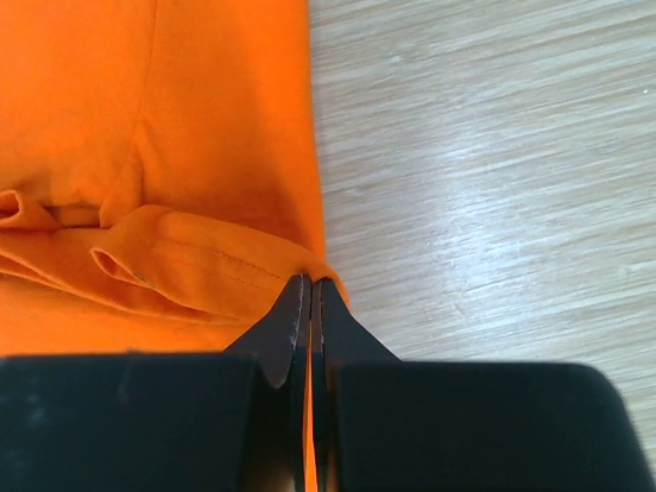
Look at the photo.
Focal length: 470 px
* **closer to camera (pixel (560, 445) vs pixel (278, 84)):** pixel (560, 445)
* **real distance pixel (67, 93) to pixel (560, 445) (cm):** 21.1
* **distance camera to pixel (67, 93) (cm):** 18.6
